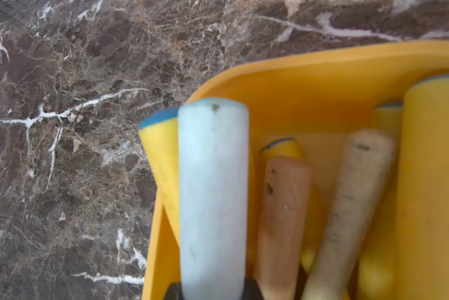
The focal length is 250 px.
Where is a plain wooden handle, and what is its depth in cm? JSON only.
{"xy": [282, 233], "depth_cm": 12.4}
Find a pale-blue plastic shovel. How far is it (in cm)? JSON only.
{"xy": [213, 194], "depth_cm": 7.8}
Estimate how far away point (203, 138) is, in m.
0.08
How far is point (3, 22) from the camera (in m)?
0.42
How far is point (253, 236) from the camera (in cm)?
14.5
